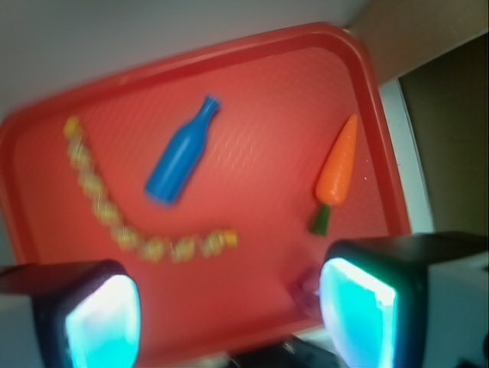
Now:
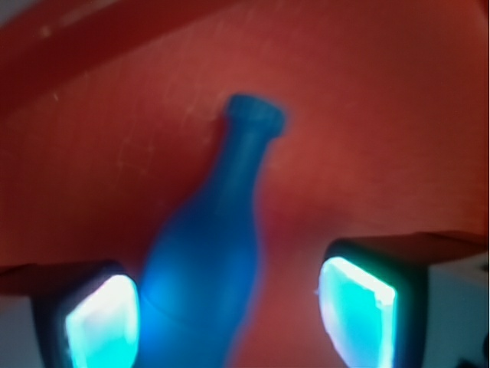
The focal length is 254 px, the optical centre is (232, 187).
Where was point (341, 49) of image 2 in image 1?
[254, 88]
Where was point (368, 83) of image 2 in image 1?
[263, 101]
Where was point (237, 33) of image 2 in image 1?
[218, 79]
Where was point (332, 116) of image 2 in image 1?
[247, 110]
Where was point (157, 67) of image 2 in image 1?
[191, 86]
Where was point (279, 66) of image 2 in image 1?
[231, 91]
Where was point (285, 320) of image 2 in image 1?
[219, 184]
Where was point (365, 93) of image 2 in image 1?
[261, 104]
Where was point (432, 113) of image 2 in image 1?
[291, 116]
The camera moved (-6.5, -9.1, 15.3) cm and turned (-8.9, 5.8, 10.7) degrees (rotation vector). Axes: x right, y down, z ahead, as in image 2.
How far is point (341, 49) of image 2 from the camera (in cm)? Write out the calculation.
Match in image 1: (254, 88)
Lens distortion: too large to triangulate
Depth ~ 8.9 cm
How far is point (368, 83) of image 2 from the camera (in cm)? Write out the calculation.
Match in image 1: (263, 101)
Lens distortion: too large to triangulate
Depth ~ 9.2 cm
